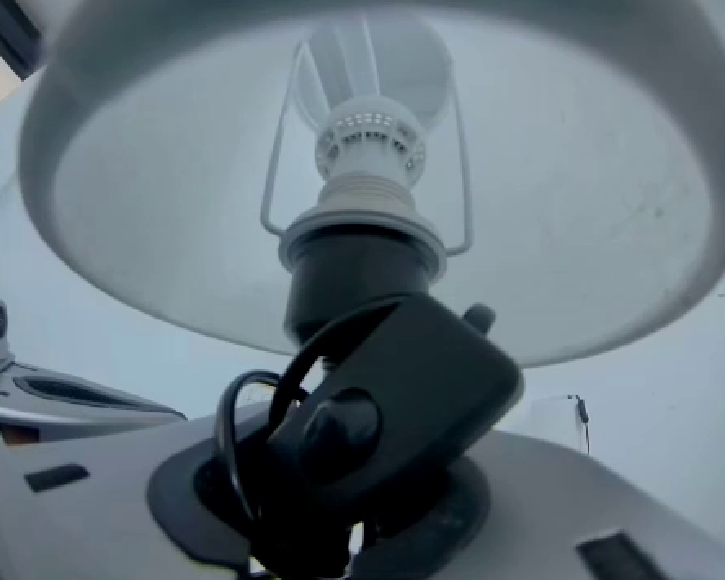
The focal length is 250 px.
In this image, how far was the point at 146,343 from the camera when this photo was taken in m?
0.45

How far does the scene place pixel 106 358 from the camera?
0.35 metres

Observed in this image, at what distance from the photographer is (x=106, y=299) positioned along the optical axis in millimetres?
353

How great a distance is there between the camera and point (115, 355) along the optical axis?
0.37 metres

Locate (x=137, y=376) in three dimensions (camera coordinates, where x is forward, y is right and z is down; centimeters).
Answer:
(42.3, -52.0, 21.6)

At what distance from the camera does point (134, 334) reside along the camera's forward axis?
1.381 ft

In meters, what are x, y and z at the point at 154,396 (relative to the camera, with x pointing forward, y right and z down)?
(0.466, -0.515, 0.282)

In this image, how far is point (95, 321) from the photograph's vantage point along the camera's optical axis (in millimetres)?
327

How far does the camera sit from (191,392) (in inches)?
23.31

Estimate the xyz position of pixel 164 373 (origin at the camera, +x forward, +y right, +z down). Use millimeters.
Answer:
(502, -507, 228)

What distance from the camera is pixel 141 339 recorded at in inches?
17.26

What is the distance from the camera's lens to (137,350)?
0.43 meters
